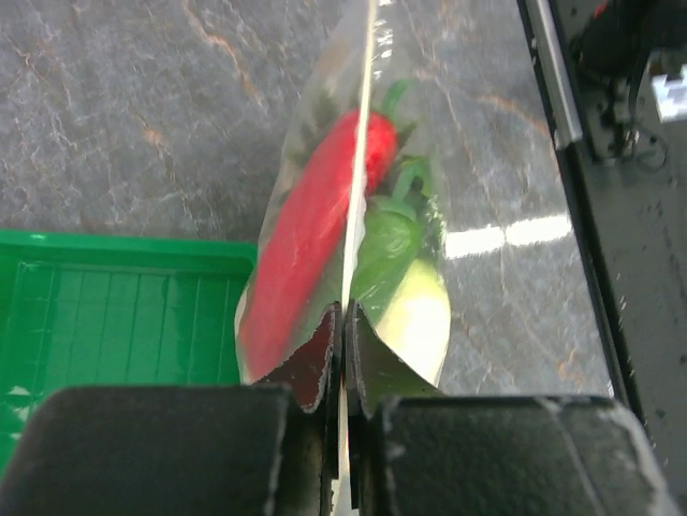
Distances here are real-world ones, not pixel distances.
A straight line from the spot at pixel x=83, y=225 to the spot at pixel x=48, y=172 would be 6.2 centimetres long.
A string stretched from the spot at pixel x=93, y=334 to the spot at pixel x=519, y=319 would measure 36.8 centimetres.
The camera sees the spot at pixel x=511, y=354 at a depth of 36.1 centimetres.
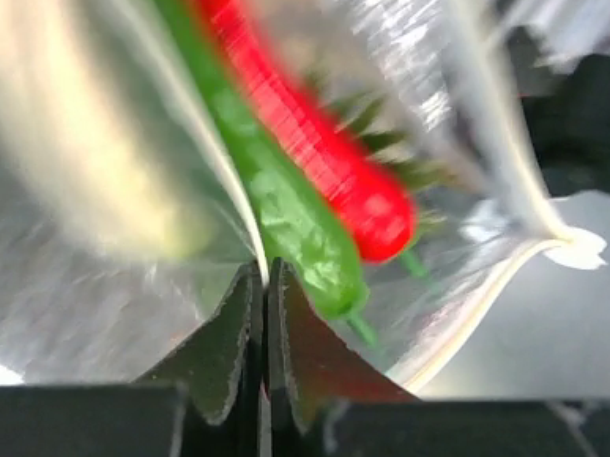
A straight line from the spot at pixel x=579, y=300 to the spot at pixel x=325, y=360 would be 60.4 centimetres long.
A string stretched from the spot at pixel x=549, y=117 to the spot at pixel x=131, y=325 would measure 29.9 centimetres.
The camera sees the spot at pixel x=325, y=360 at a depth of 8.8 centimetres.
